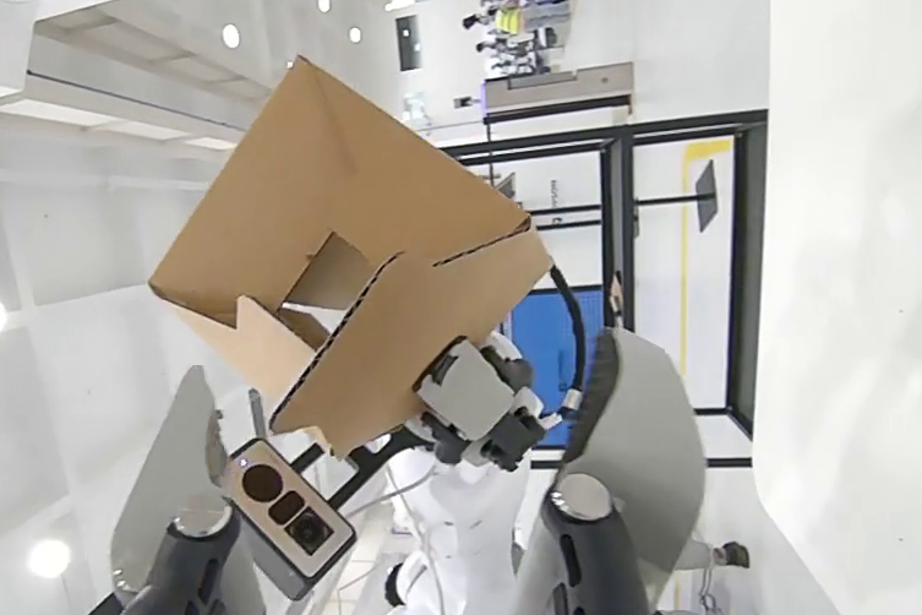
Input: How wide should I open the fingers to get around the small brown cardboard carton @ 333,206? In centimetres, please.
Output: The small brown cardboard carton @ 333,206 measures 8.1 centimetres across.
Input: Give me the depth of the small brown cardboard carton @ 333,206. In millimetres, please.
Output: From where the picture was taken, the small brown cardboard carton @ 333,206 is about 167 millimetres away.
